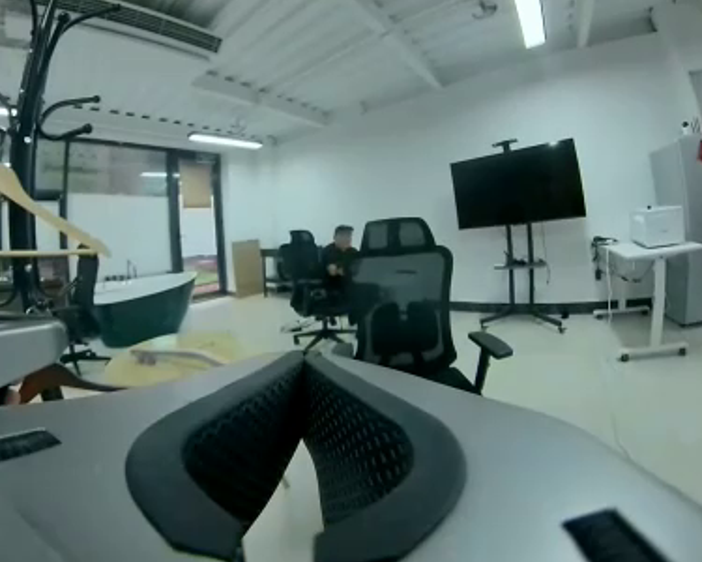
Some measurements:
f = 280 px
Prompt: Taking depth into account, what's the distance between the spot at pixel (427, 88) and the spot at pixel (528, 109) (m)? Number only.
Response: 1.94

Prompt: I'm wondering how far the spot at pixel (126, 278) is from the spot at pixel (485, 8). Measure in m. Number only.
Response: 7.95

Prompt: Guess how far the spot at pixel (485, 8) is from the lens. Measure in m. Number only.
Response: 2.05

